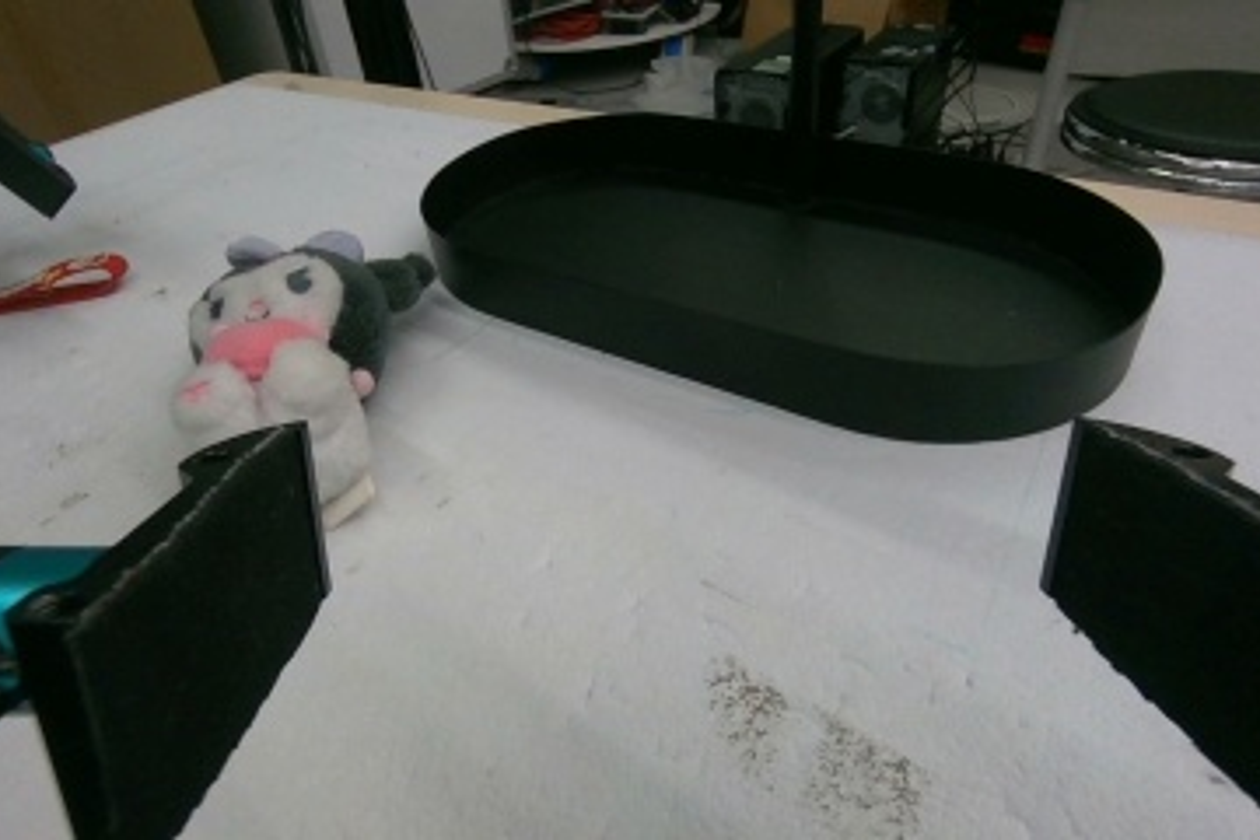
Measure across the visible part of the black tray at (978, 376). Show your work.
True span ≈ 28.2 cm
Edges: (422, 214), (1140, 334)
Span in pixels = √((1140 - 422)² + (334 - 214)²) = 728 px
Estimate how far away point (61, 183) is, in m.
0.369
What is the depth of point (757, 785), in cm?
15.9
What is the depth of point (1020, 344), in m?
0.265
